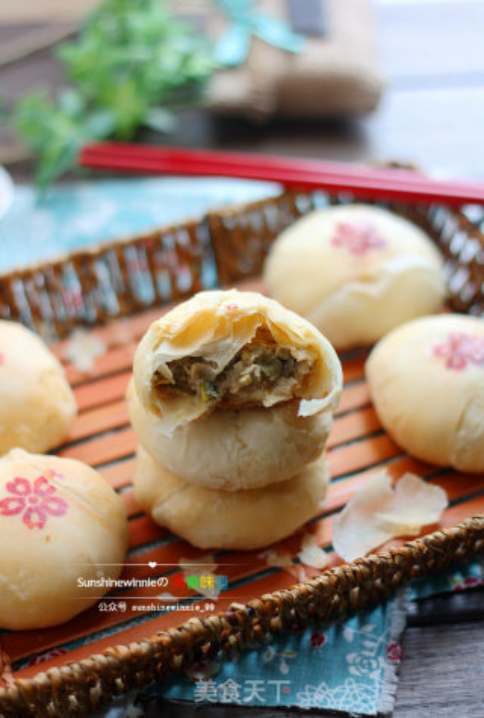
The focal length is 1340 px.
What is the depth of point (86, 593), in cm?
40.2
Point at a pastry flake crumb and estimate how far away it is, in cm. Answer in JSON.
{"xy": [386, 513], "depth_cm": 43.2}
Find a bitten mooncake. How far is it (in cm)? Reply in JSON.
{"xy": [233, 360], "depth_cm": 38.4}
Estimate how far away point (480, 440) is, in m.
0.434
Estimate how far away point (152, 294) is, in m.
0.520
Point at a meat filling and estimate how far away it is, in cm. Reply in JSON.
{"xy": [238, 375], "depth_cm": 38.5}
